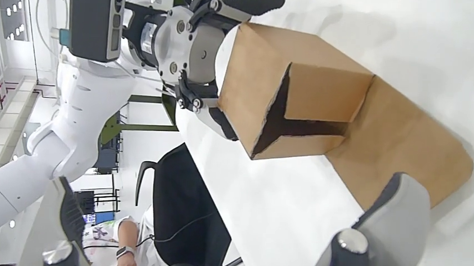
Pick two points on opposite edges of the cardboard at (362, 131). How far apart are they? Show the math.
Actual span: about 18.9 cm
Edges: (226, 71), (467, 179)
Span in pixels = sqrt((467 - 226)^2 + (179 - 71)^2) = 264 px
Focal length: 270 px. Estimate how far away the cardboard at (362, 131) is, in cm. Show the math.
Distance = focal length * actual span / span in pixels = 270 * 18.9 / 264 = 19.3 cm
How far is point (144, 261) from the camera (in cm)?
87.7
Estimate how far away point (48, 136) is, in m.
0.48
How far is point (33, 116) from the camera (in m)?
4.94
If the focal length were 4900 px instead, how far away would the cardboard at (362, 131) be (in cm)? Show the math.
Distance = focal length * actual span / span in pixels = 4900 * 18.9 / 264 = 350.8 cm
